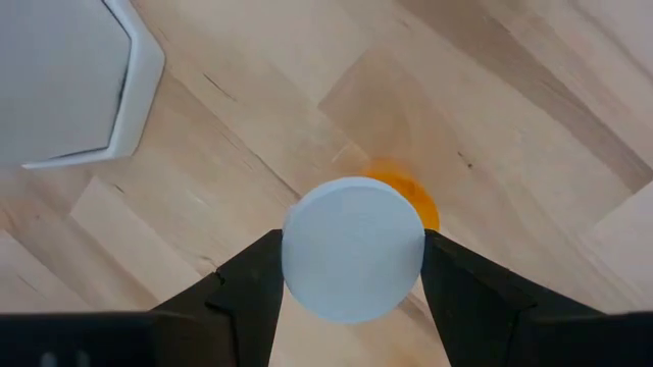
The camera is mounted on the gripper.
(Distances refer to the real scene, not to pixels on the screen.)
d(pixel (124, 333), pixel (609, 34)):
21.9 centimeters
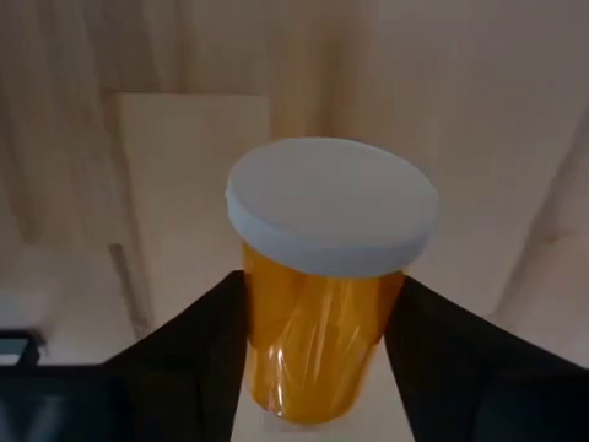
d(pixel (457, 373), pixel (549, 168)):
9.3 centimeters
